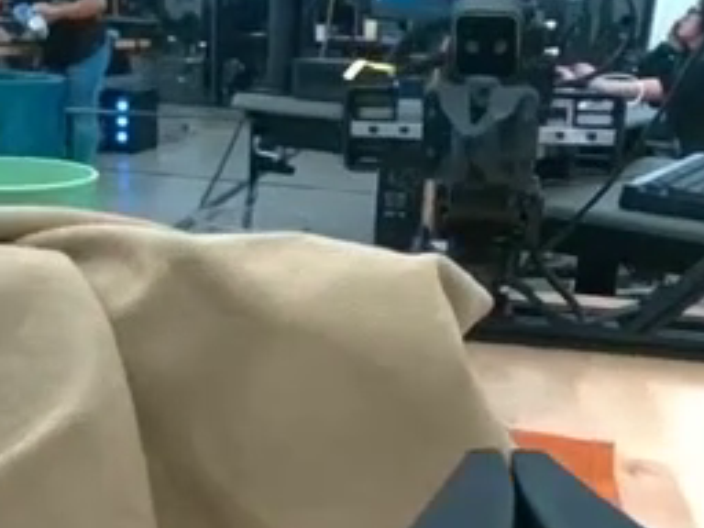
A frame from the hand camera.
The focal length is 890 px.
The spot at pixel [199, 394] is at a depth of 0.22 m.
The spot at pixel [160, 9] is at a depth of 4.90 m.
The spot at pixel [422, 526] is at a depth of 0.08 m.
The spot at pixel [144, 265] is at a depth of 0.22 m.
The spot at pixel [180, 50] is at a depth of 4.92 m.
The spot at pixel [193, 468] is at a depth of 0.22 m.
